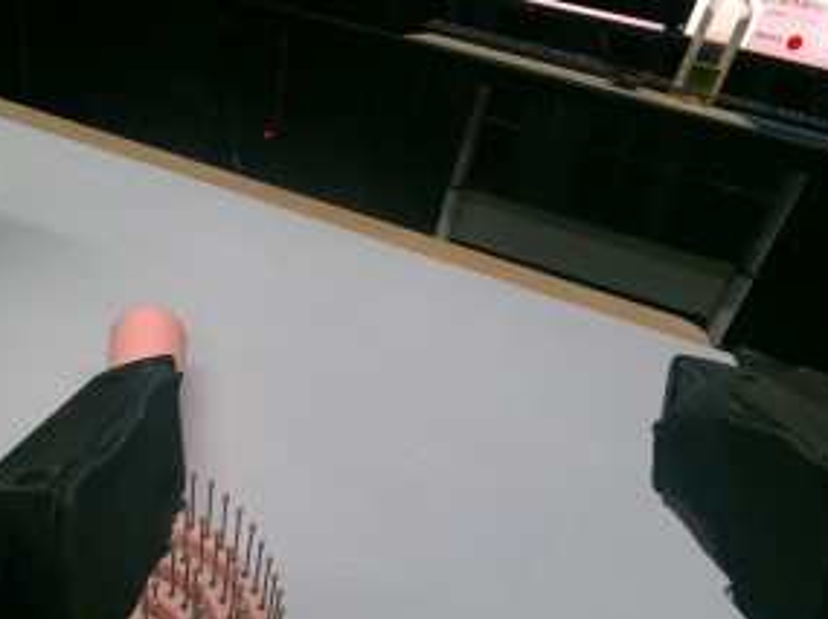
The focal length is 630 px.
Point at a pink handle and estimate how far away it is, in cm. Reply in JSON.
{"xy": [149, 329], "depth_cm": 24.1}
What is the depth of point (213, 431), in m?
0.24
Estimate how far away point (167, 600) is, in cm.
17.0
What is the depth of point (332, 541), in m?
0.21
